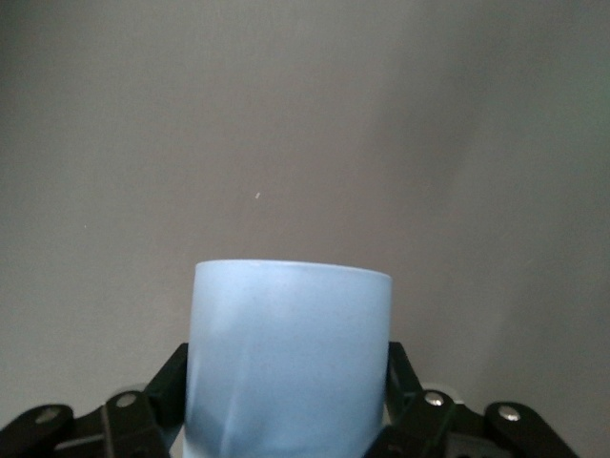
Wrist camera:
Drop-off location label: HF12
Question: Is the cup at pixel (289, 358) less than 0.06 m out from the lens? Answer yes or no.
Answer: No

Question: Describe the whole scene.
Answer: A plain, pale blue cylindrical object that looks like a cup stands at the bottom centre, between two black gripper fingers with silver screws. Behind it is a smooth grey surface with soft shadows and a tiny white speck.

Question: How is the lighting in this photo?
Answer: The lighting is dim and soft, with faint shadows across the grey background.

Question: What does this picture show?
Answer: It shows a light blue, cup-like cylinder between the black jaws of a gripper, against a plain grey background.

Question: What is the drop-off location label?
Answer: HF12

